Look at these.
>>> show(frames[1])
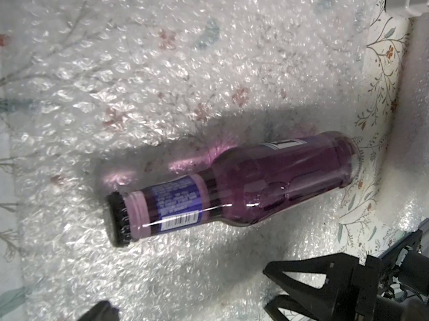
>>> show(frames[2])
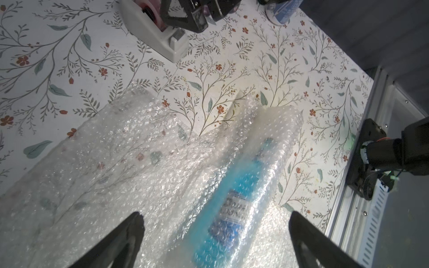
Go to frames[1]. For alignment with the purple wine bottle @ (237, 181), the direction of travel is left.
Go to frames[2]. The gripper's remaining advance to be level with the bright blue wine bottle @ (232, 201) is 92 mm.
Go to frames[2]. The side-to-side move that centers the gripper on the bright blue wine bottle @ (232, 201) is 25 mm to the right.
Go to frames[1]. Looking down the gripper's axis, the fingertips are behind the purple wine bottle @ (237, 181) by 97 mm.
